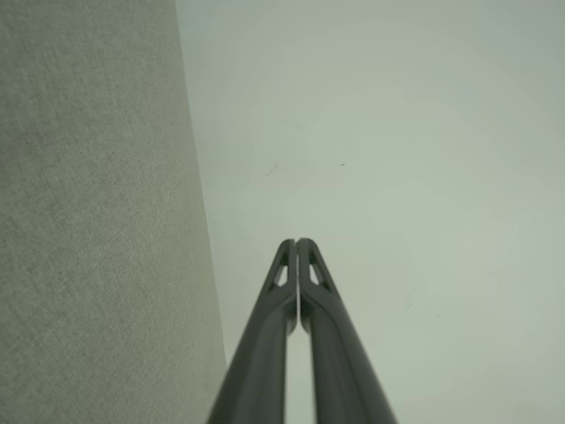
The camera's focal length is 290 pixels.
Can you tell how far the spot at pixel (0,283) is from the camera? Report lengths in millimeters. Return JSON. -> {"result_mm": 118}
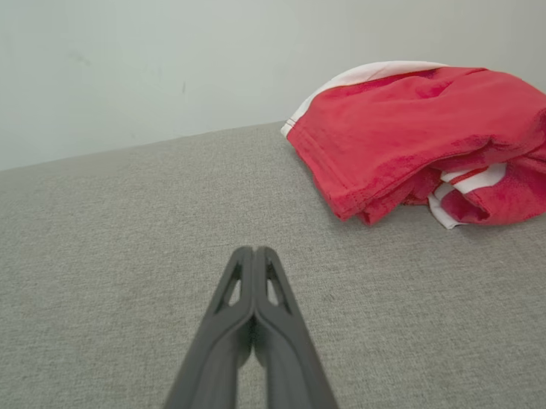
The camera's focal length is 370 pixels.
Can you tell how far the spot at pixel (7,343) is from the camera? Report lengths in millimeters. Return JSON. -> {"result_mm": 195}
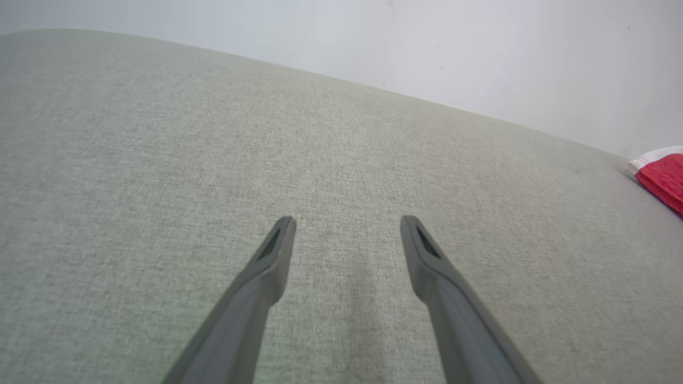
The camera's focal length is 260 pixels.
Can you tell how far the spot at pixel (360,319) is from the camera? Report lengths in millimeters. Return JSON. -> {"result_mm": 111}
